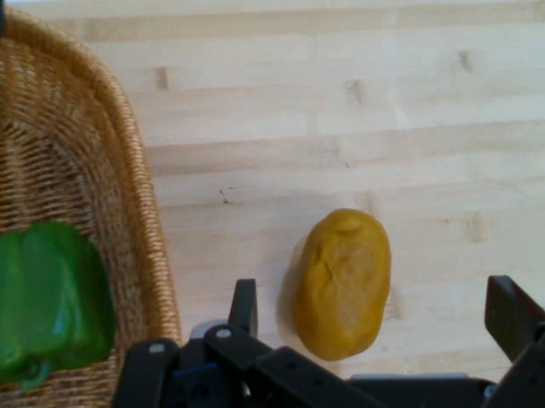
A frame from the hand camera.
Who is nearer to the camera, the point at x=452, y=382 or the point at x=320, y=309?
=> the point at x=452, y=382
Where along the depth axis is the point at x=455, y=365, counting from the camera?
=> ~33.9 cm
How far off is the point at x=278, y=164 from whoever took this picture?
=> ~38.5 cm
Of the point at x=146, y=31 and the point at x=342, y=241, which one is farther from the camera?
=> the point at x=146, y=31
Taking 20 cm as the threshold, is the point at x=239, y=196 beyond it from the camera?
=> yes
